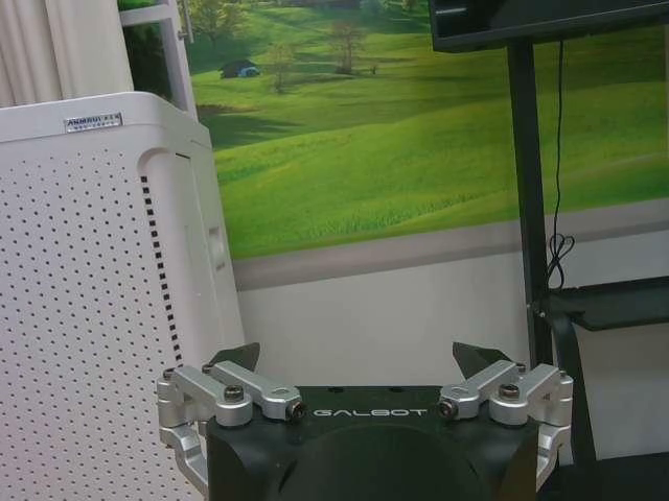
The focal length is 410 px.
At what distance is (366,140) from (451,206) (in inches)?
10.70

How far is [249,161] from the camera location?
102.4cm

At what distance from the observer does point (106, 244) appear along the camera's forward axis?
51.2 centimetres

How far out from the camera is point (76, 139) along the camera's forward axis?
499 millimetres

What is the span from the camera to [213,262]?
26.68 inches

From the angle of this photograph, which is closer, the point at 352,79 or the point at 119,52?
the point at 119,52

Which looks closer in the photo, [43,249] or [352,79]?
[43,249]

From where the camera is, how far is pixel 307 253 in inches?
41.83

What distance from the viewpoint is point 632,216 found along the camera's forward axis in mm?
1052

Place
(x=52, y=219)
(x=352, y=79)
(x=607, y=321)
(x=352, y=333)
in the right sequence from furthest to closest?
(x=352, y=333)
(x=352, y=79)
(x=607, y=321)
(x=52, y=219)

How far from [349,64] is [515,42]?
0.37 m

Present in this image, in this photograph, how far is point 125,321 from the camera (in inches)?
20.82

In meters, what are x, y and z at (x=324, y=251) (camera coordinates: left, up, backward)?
(0.029, 0.014, -1.062)

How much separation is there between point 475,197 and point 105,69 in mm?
895

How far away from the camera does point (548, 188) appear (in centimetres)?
103.9

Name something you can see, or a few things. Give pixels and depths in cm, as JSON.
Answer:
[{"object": "appliance", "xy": [95, 314], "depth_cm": 52.6}]

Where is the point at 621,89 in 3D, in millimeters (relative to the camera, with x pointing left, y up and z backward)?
(-704, 413, -1002)

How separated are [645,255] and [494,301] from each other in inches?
16.16
